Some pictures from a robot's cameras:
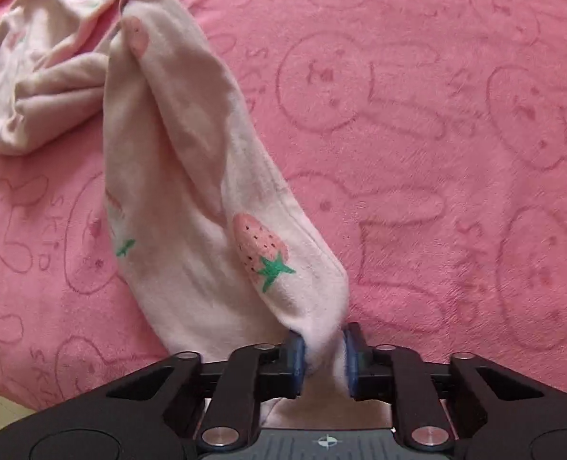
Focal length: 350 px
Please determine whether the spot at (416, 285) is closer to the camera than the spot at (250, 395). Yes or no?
No
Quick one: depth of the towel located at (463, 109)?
184 mm
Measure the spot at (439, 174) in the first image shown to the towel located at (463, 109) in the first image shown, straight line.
48 mm
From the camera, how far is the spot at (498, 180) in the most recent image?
172 mm
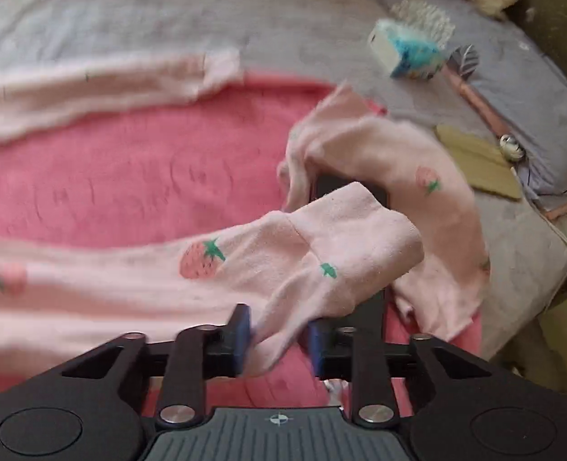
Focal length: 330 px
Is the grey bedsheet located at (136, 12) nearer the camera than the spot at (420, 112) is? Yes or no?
Yes
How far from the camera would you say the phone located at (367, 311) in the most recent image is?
279 mm
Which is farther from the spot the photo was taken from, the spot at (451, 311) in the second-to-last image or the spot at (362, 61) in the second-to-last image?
The spot at (362, 61) in the second-to-last image
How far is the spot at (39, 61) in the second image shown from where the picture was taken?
321 mm
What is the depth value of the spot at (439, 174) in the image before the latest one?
178 mm
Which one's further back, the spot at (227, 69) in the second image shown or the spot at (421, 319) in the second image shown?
The spot at (227, 69) in the second image shown
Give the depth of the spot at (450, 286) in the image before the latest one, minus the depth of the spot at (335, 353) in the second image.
76 mm
